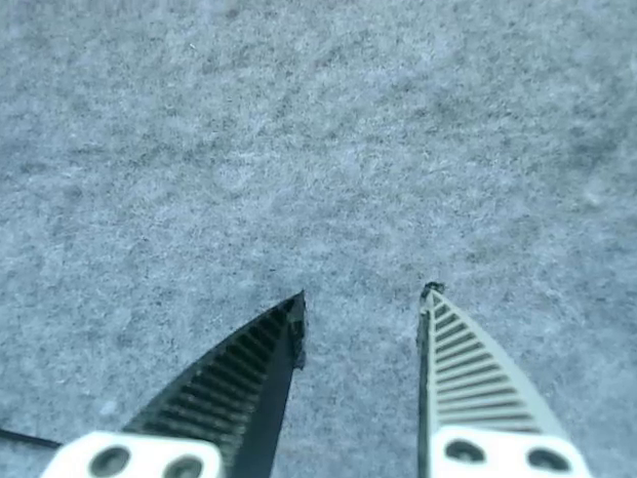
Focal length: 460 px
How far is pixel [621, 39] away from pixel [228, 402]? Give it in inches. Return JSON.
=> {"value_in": 6.4}
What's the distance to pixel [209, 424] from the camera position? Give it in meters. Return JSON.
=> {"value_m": 0.086}
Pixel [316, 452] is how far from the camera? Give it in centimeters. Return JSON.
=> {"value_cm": 14.1}
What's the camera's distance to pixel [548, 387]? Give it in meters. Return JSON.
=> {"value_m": 0.135}
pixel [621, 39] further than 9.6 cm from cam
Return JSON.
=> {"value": true}
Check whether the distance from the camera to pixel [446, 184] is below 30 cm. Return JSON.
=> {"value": true}
